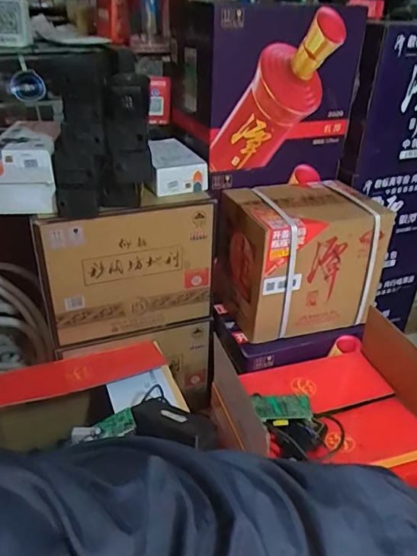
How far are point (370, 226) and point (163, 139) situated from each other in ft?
1.79

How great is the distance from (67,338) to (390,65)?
93.0 cm

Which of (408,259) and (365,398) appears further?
(408,259)

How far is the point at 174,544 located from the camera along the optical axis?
0.25 metres

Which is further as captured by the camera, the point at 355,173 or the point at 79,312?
the point at 355,173

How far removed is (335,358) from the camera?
1106 mm

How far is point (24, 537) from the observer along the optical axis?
7.87 inches

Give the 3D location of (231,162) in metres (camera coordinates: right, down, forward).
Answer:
(0.052, -0.264, 1.073)

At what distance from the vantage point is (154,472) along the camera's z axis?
265mm

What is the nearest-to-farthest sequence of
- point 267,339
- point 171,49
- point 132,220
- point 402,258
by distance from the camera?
point 132,220 < point 267,339 < point 171,49 < point 402,258

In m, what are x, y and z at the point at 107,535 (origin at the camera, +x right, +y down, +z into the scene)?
(-0.048, 0.123, 0.221)

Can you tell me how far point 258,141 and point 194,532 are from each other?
951 mm

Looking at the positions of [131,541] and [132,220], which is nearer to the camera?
[131,541]

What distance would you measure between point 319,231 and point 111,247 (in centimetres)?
43.0

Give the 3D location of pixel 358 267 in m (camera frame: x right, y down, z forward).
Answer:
(0.336, -0.024, 1.049)

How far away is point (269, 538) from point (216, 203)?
2.659ft

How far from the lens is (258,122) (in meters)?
1.05

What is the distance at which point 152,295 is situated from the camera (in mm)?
1077

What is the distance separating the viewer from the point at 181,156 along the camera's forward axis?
1042 mm

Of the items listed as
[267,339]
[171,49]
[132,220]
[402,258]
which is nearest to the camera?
[132,220]

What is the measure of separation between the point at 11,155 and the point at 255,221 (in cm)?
48.0

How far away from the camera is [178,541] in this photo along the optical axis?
0.25 m

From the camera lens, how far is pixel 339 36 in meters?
1.03
